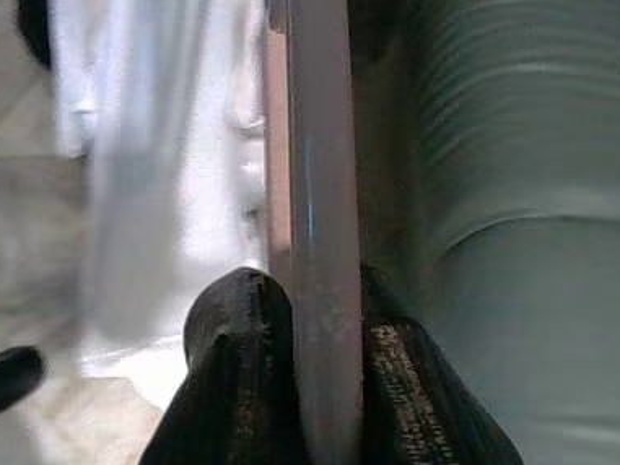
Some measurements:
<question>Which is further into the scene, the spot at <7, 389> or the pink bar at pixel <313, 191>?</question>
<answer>The spot at <7, 389>.</answer>
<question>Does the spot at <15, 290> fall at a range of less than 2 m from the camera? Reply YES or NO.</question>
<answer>YES.</answer>
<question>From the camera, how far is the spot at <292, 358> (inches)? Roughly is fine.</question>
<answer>About 3 in.</answer>
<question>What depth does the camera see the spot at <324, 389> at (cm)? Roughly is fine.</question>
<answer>About 7 cm.</answer>
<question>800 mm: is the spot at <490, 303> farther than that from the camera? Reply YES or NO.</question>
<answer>NO.</answer>
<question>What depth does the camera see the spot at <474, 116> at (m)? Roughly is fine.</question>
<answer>About 0.60 m.</answer>
